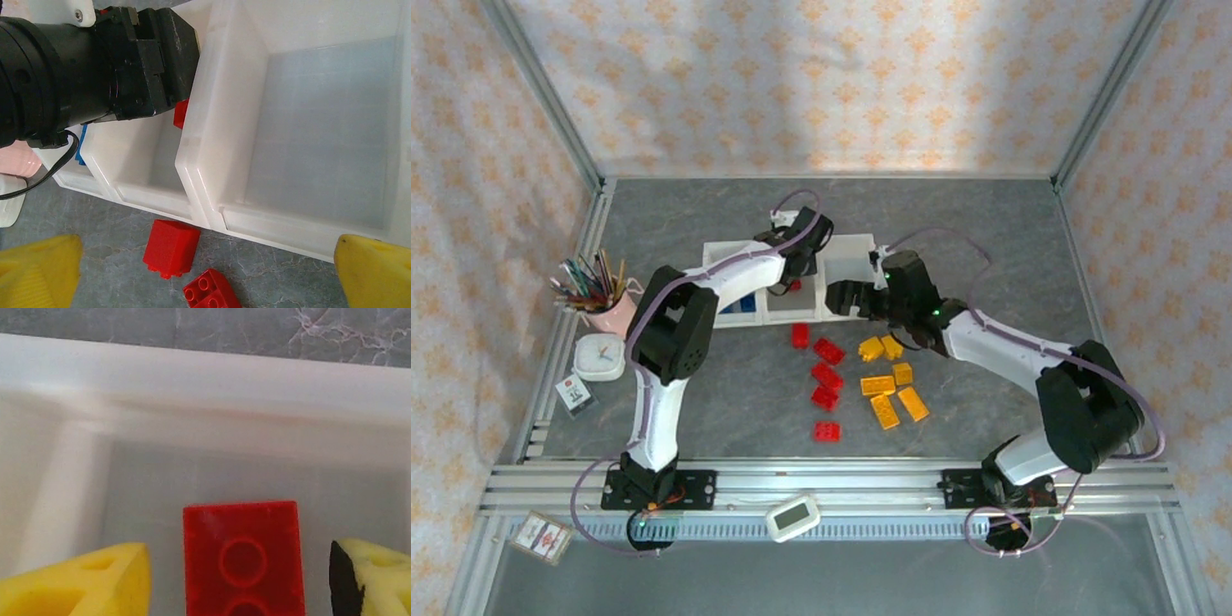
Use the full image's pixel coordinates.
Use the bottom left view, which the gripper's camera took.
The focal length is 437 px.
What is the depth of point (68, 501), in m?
0.126
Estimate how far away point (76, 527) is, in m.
0.134
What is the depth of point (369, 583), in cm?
7.1
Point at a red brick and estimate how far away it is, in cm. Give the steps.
Position in the image: (245, 584)
Edge pixels: (185, 586), (303, 583)
Size in pixels = √((303 - 185)² + (586 - 583)²) = 118 px
True size ≈ 2.7 cm
Distance = focal length · true size / size in pixels = 437 · 2.7 / 118 = 10.0 cm
